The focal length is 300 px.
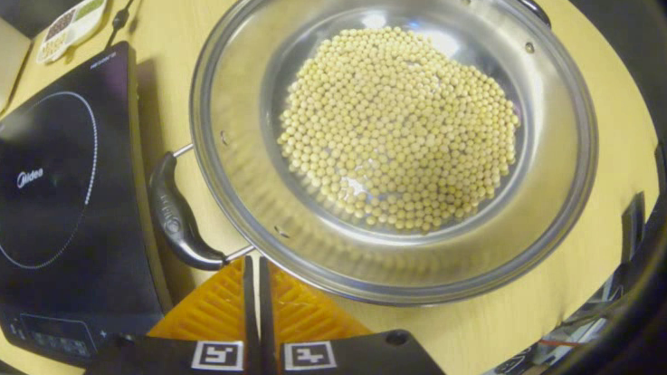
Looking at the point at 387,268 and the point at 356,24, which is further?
the point at 356,24

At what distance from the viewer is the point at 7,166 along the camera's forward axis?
155 mm

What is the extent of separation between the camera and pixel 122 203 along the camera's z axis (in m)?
0.164

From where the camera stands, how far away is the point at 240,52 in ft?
0.615

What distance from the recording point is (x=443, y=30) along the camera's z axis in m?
0.220

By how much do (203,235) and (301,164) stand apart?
0.330ft

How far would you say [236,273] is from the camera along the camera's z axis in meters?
0.126

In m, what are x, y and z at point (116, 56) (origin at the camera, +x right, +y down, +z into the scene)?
(-0.200, -0.138, 0.189)

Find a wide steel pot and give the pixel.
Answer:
[236,173]

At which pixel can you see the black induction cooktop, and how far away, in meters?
[62,191], 0.158 meters

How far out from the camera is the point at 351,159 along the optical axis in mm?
213

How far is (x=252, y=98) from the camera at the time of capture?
0.664 ft

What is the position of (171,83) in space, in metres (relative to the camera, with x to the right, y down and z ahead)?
(-0.162, -0.118, 0.242)

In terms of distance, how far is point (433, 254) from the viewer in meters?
0.185

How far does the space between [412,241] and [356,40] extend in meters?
0.192

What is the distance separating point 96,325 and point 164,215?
120 mm

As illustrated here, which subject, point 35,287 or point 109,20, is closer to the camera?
point 35,287

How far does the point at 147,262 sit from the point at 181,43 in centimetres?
26.8

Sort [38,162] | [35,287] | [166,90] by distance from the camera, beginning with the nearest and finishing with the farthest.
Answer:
[35,287] < [38,162] < [166,90]
